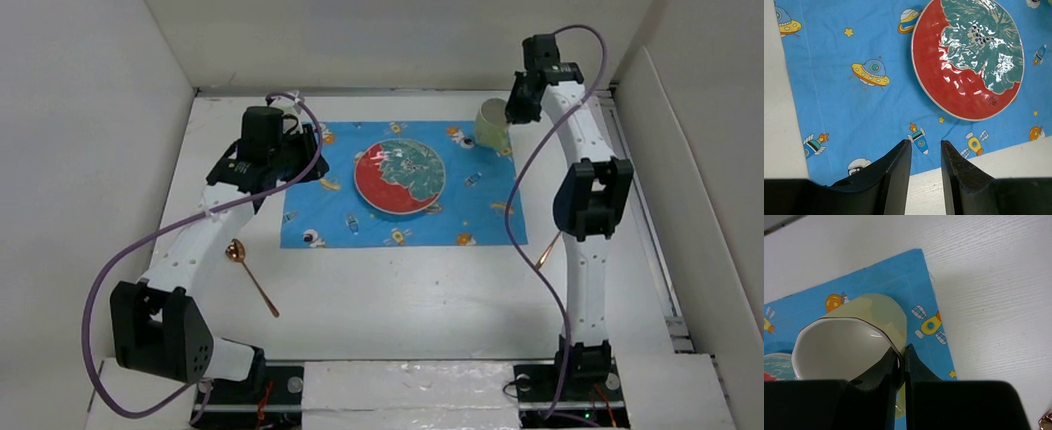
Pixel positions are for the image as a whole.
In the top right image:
<question>Fingertips to the small dark stamp @ (x=994, y=100), what's the distance, in mm?</question>
<answer>253</answer>
